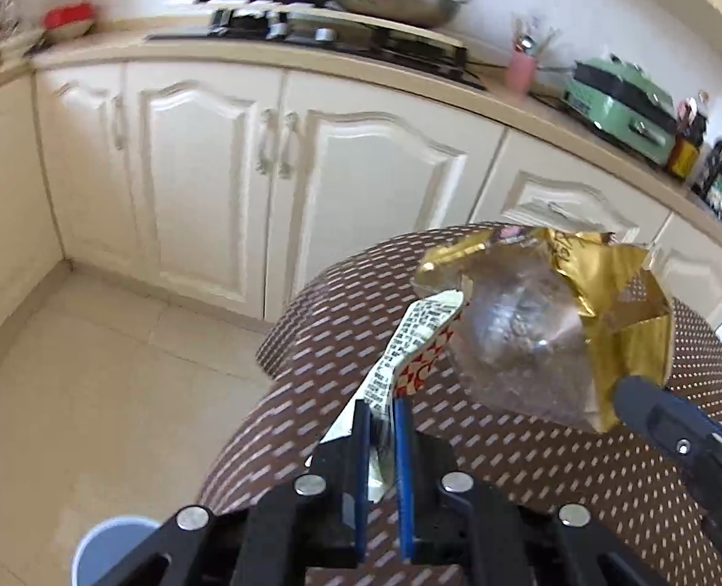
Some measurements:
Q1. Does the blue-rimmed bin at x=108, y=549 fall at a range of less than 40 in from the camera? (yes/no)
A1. Yes

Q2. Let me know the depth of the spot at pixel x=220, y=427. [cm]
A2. 85.3 cm

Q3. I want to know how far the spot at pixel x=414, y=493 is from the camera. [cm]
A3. 7.4 cm

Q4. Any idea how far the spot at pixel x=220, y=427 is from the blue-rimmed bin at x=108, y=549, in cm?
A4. 45.0 cm

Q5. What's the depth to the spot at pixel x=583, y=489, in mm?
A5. 165 mm

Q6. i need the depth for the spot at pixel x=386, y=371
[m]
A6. 0.122 m

